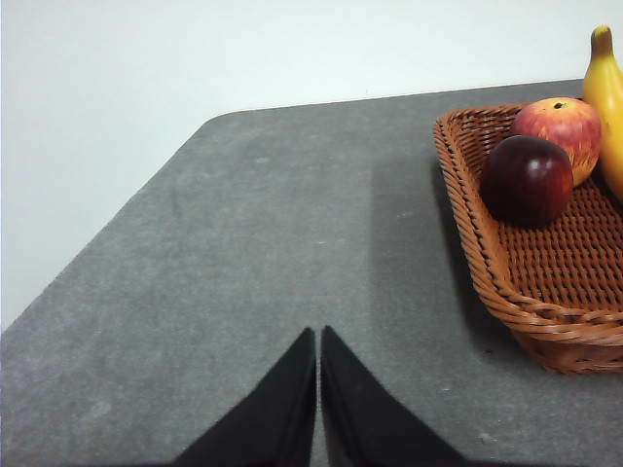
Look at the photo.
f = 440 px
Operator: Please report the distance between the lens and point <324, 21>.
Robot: approximately 65.5 centimetres
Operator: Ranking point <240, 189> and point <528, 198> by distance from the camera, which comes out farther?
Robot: point <240, 189>
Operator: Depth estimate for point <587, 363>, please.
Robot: approximately 22.3 centimetres
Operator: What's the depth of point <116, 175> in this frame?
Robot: approximately 81.8 centimetres
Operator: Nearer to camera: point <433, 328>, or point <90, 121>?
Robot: point <433, 328>
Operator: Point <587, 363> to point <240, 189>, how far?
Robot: approximately 36.6 centimetres
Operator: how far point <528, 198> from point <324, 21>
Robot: approximately 46.6 centimetres
